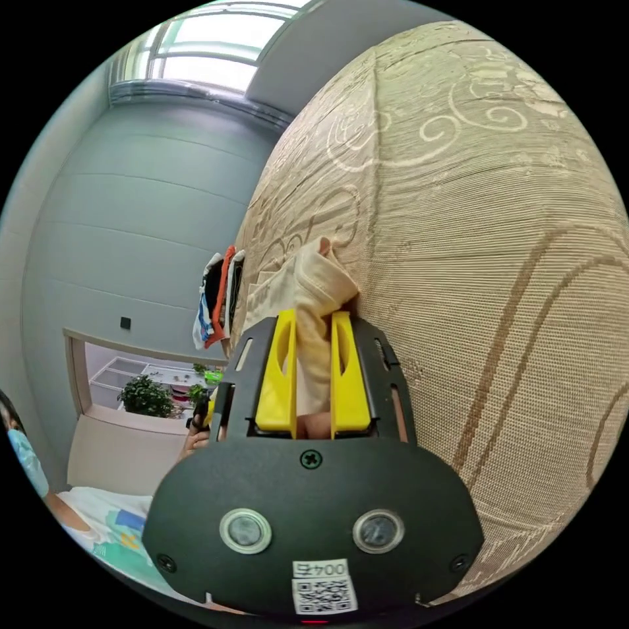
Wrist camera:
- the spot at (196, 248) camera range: 151.6 centimeters
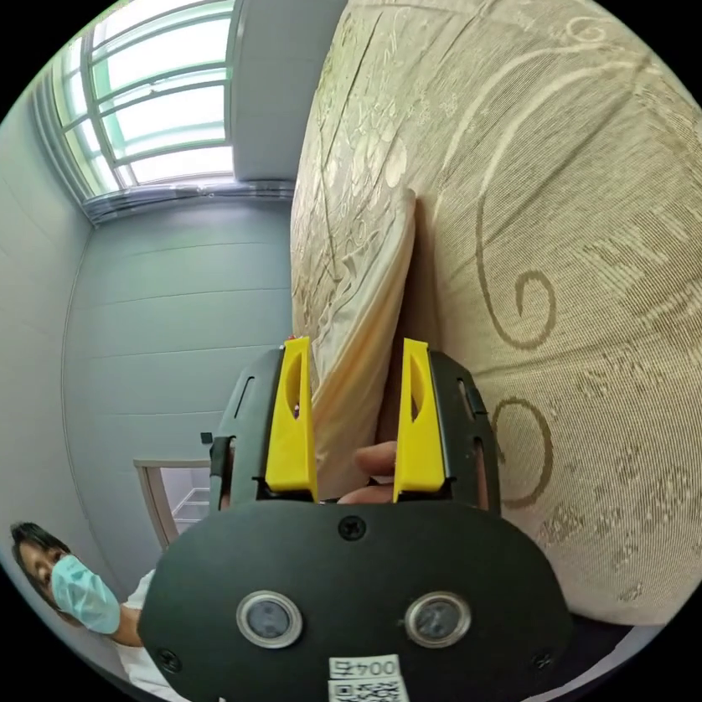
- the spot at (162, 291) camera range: 188.5 centimeters
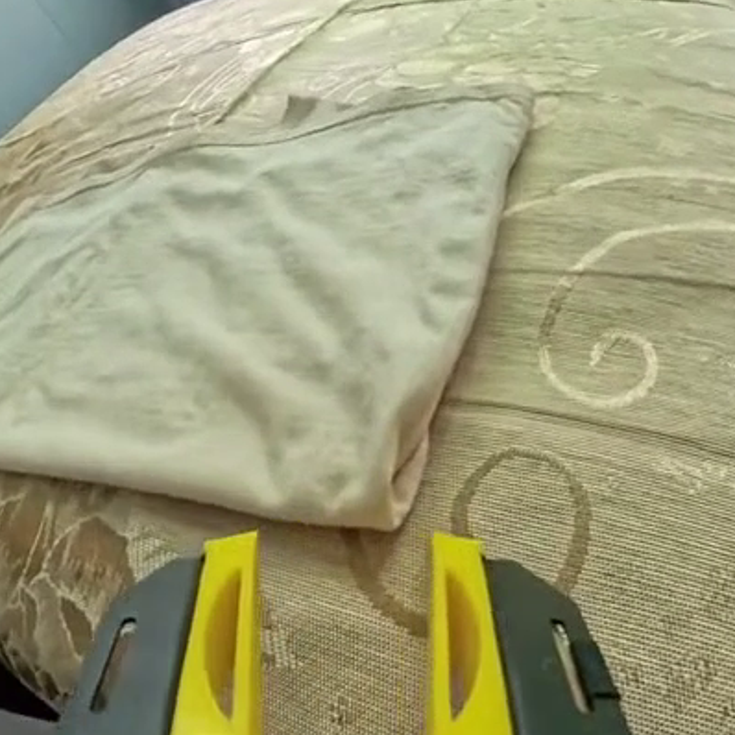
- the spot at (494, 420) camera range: 23.5 centimeters
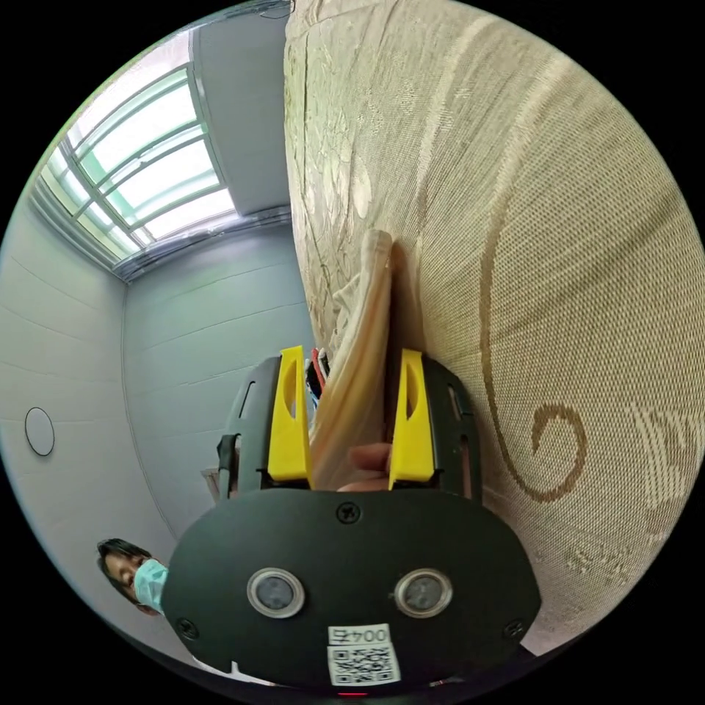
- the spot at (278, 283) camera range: 227.6 centimeters
